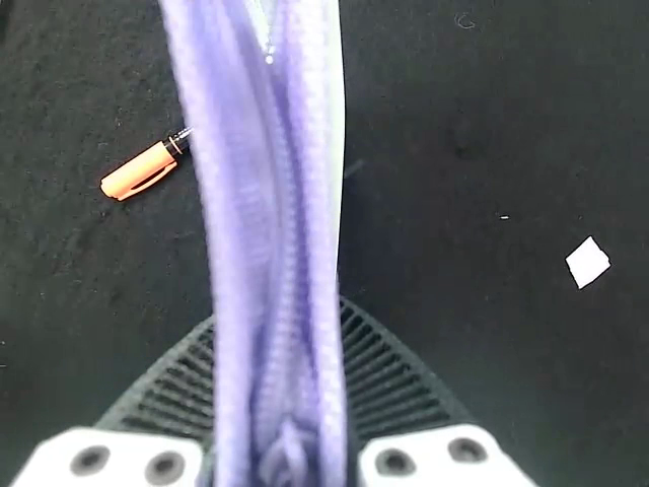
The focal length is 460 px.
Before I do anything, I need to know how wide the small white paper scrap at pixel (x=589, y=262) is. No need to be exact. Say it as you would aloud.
two centimetres
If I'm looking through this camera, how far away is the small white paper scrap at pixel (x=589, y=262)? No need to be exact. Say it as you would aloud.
twenty-six centimetres
